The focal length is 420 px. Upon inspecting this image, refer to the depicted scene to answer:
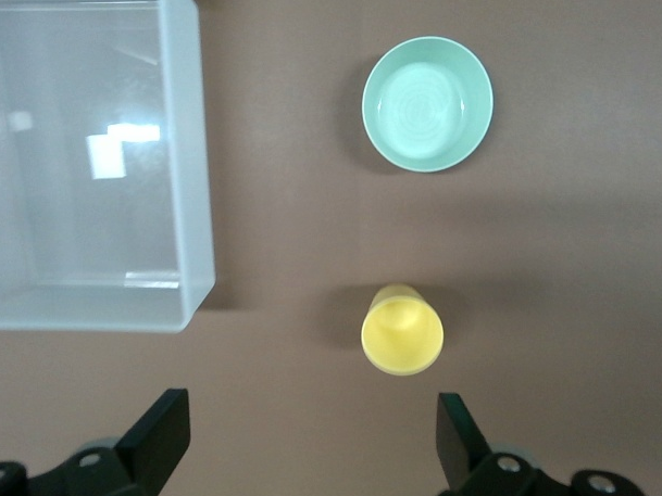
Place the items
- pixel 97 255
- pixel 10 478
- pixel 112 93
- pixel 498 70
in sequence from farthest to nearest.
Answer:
pixel 97 255 → pixel 112 93 → pixel 498 70 → pixel 10 478

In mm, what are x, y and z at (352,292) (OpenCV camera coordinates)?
(24, 50, 468)

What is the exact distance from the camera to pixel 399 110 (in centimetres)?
42.7

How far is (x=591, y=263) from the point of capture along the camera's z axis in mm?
445

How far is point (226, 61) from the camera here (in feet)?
1.410

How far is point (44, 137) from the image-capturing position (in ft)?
1.495

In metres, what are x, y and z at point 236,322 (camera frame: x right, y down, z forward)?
(-0.108, 0.086, 0.483)

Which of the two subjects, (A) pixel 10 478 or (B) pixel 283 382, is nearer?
(A) pixel 10 478

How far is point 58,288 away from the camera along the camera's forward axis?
480 mm

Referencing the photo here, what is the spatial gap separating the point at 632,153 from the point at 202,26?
45.3 cm

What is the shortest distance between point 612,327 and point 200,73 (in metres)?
0.520

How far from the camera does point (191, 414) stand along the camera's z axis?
0.509 meters

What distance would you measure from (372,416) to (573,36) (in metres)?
0.456

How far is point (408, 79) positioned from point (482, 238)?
7.12 inches

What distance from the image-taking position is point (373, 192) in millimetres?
446

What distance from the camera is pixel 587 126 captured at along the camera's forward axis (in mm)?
419

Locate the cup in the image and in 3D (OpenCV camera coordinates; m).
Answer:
[401,333], at (0.077, 0.094, 0.459)

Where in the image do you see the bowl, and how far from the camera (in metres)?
(427, 104), 0.424 metres

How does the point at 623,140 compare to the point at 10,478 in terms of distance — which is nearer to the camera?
the point at 10,478
